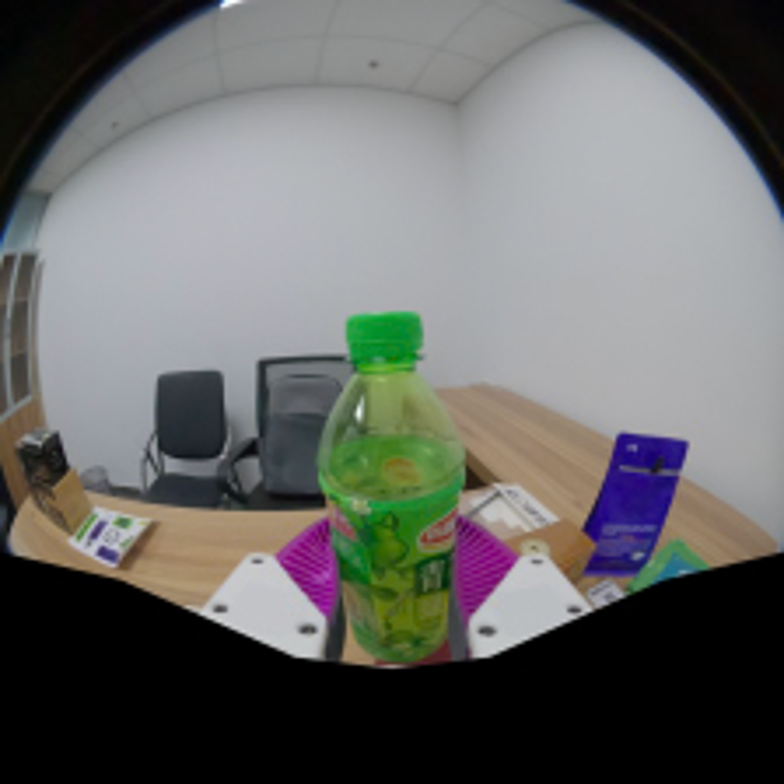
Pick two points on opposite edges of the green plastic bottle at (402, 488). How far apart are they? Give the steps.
Actual size ≈ 4.5 cm
Opposite edges: (323, 488), (460, 488)
Size in pixels = 460 - 323 = 137 px
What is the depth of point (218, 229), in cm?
116.8
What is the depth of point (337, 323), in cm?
142.1
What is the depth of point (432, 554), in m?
0.096
